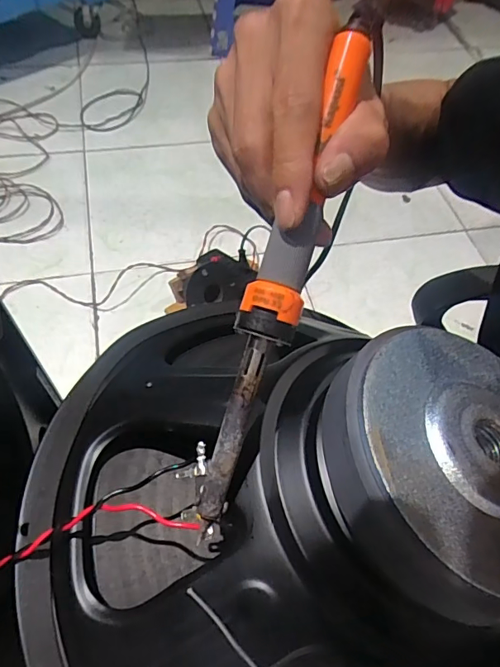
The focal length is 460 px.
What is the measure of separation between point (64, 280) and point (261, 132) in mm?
757

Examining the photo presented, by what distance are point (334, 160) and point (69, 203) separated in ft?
3.066

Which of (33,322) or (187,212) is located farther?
(187,212)

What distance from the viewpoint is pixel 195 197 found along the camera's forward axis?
1.041 m

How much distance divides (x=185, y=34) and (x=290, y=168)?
5.157 feet

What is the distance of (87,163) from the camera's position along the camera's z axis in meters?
1.089

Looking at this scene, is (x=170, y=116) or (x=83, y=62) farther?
(x=83, y=62)

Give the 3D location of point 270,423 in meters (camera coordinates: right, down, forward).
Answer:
(0.010, 0.045, 0.223)

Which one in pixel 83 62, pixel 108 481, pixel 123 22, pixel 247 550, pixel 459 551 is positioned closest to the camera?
pixel 459 551

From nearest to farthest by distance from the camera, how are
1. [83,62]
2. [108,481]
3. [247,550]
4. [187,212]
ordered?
1. [247,550]
2. [108,481]
3. [187,212]
4. [83,62]

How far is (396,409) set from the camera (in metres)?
0.197

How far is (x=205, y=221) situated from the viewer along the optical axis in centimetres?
99.3

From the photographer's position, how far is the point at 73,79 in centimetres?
128.1

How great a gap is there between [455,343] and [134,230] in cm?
82.9

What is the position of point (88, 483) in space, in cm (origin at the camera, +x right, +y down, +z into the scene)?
(-9.0, 8.5, 25.2)

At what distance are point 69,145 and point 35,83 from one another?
0.250m

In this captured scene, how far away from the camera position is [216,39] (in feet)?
4.734

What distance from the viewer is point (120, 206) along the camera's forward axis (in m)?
1.027

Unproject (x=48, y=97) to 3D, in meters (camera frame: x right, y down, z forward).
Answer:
(-0.490, -0.564, 1.207)

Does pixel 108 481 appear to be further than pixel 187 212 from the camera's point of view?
No

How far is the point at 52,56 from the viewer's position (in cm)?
132.6

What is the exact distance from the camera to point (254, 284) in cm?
19.4

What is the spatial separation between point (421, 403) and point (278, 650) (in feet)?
0.409
